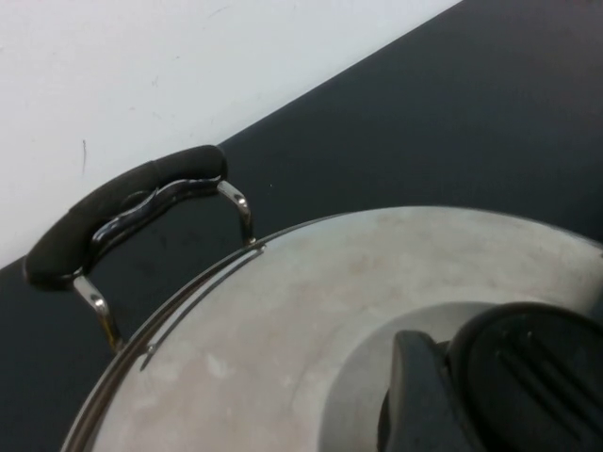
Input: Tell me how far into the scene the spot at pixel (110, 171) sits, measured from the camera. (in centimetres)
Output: 40 cm
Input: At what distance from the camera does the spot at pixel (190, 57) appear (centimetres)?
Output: 39 cm
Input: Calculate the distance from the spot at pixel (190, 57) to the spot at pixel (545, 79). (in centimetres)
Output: 30 cm
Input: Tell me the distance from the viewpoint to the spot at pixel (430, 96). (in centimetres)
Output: 48 cm
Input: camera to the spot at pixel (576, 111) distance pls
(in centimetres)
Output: 46 cm
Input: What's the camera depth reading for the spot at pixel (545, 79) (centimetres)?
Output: 49 cm
